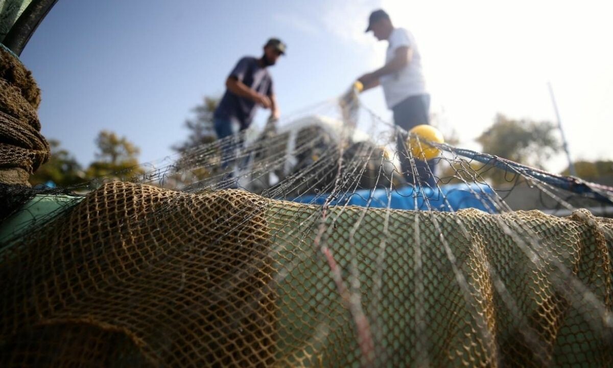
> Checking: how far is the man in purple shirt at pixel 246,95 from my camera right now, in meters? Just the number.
3.877
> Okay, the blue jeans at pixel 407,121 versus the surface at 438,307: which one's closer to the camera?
surface at 438,307
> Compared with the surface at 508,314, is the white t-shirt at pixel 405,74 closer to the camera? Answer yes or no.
No
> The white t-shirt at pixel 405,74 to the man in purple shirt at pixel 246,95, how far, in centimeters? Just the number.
158.8
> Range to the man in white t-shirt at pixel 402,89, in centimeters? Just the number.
328.0
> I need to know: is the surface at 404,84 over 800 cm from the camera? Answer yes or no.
No
